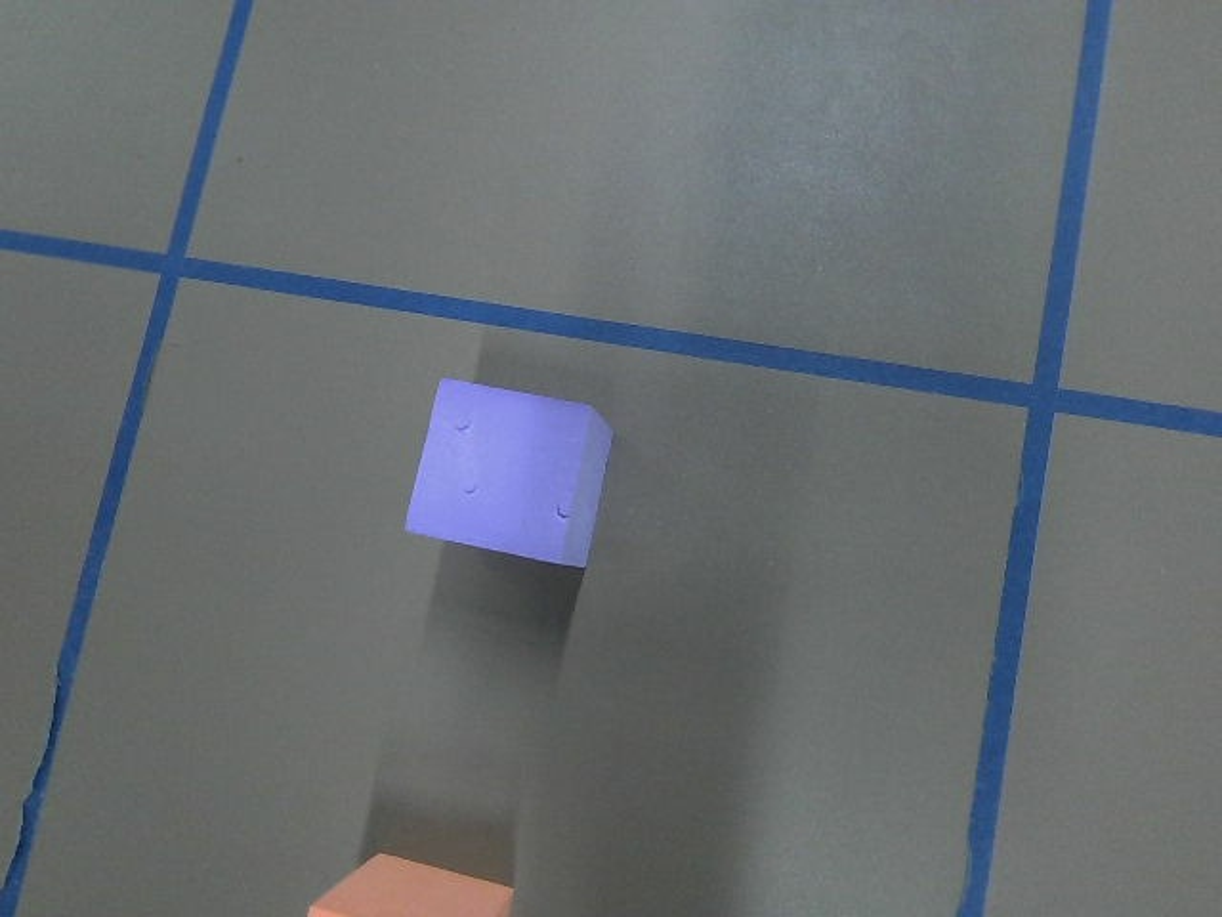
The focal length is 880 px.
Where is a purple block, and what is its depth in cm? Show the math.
Position in the image: (516, 459)
Edges: (495, 548), (526, 395)
Apparent span = sqrt((526 - 495)**2 + (548 - 395)**2) = 156 px
True span ~ 5.8 cm
Depth = focal length * true span / apparent span = 880 * 5.8 / 156 = 32.7 cm
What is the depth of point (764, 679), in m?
0.363
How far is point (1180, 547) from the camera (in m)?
0.348
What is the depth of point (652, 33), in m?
0.409
